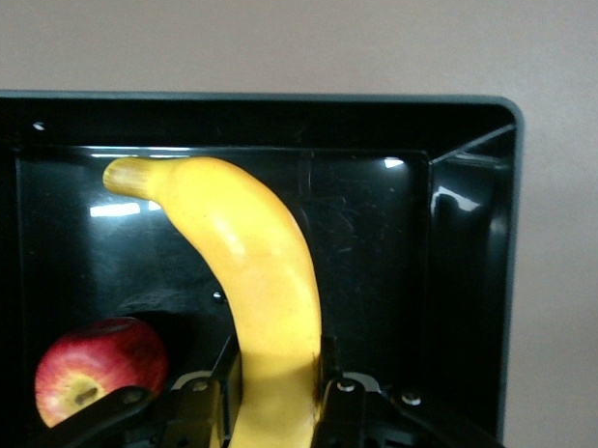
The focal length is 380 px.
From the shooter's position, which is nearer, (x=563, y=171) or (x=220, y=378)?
(x=220, y=378)

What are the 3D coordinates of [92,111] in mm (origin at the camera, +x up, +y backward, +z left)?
(58, -193, 106)

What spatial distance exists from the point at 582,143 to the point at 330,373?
0.25 meters

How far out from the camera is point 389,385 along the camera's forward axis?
0.898 feet

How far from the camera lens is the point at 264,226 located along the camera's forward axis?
139 mm

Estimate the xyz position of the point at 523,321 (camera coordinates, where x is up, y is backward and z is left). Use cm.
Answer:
(-7.1, -26.8, -16.4)

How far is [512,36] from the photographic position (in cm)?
25.6

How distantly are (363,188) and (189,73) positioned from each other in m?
0.15

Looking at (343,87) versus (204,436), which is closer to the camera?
(204,436)

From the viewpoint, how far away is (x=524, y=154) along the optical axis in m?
0.26

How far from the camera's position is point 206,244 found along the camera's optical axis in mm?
142

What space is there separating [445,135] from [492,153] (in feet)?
0.12

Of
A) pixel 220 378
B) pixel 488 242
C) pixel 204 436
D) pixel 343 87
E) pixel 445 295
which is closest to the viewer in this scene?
pixel 204 436

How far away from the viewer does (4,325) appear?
26.7cm

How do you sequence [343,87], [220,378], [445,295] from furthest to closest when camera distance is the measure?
[343,87], [445,295], [220,378]

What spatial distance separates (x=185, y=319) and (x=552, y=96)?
12.07 inches

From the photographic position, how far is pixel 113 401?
4.27 inches

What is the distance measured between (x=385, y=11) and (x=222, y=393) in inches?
10.19

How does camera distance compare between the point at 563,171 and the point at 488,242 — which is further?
the point at 563,171

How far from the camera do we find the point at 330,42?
261mm

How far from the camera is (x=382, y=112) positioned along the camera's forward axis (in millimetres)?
180

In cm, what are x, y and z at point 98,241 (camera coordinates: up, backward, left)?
(-1.3, -27.6, 14.8)

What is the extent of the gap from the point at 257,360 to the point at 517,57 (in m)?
0.26
